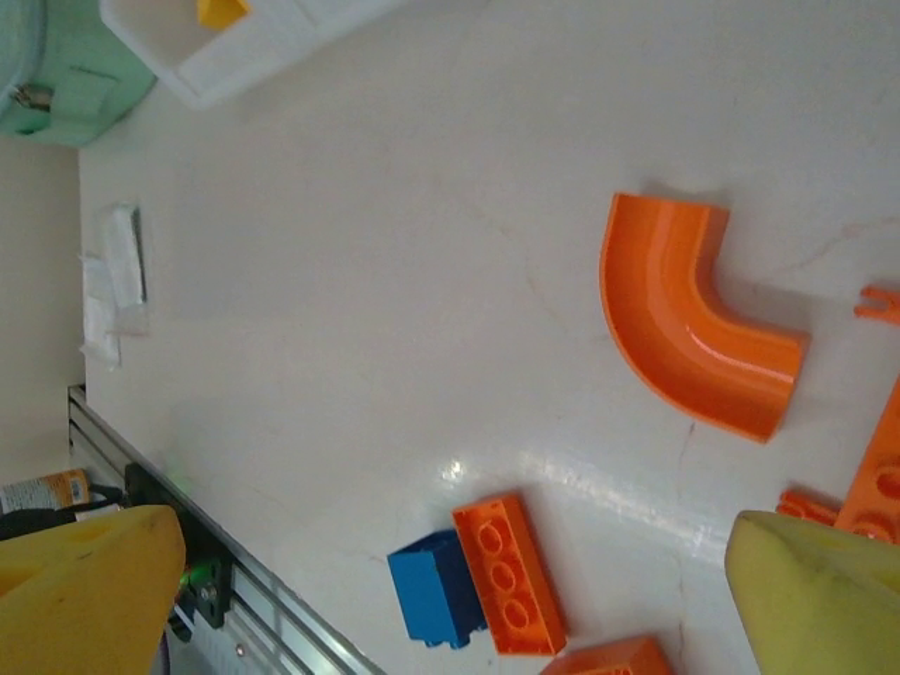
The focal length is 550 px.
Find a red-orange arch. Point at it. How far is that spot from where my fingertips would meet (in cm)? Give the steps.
Where the fingertips would meet: at (455, 535), depth ≈ 9.4 cm
Red-orange arch: at (723, 366), depth ≈ 17.0 cm
Forward = object depth - fingertip depth = 17.0 - 9.4 = 7.6 cm
Right of the fingertips ≈ 8.4 cm
Down from the fingertips ≈ -2.5 cm
Total distance = √(forward² + right² + down²) = √(7.6² + 8.4² + (-2.5)²) = 11.6 cm
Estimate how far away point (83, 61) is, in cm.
40.6
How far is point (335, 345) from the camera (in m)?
0.32
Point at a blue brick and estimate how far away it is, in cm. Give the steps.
Location: (432, 580)
Opposite edges: (402, 605), (471, 582)
Size in pixels = √((471 - 402)² + (605 - 582)²) = 73 px
Physical size ≈ 3.3 cm
Distance from the camera = focal length · physical size / size in pixels = 550 · 3.3 / 73 = 24.9 cm
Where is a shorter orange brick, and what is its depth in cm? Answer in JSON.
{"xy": [639, 654], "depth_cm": 19.1}
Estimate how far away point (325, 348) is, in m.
0.32
